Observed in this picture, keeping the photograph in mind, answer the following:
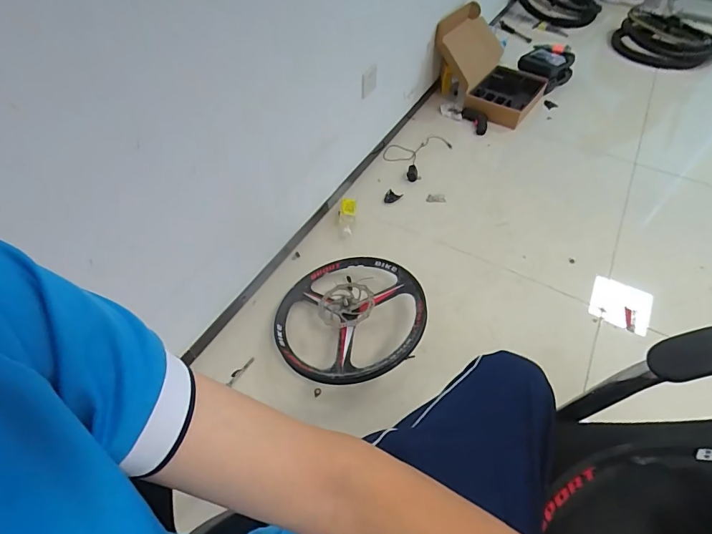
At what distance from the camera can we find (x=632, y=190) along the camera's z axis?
1601 millimetres

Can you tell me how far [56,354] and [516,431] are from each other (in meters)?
0.465

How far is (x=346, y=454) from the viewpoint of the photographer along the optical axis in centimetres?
29.0

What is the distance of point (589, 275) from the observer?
4.282 feet

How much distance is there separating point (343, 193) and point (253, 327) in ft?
2.035

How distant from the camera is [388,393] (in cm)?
111.1

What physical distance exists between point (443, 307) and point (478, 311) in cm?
10.5

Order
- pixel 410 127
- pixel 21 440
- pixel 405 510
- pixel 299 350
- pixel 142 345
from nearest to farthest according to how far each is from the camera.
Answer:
pixel 21 440, pixel 142 345, pixel 405 510, pixel 299 350, pixel 410 127

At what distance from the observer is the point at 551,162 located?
1.688 metres

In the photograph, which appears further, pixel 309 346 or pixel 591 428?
pixel 309 346

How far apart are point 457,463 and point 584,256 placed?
1070 millimetres

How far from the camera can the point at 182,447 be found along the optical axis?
0.222 metres

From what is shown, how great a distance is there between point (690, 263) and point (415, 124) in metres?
1.193

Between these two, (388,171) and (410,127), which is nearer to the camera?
(388,171)

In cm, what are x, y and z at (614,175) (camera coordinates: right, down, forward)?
(105.9, -37.8, 164.7)

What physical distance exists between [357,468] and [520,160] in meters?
1.591

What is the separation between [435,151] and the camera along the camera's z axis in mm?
1714

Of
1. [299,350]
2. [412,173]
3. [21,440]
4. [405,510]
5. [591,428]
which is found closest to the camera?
[21,440]

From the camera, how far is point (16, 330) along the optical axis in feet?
0.586

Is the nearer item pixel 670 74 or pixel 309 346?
pixel 309 346

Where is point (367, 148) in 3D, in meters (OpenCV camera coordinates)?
(0.045, -0.477, 1.615)

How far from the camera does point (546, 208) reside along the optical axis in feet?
4.511

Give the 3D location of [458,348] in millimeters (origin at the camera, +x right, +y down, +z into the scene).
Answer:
(287, 229, 1131)
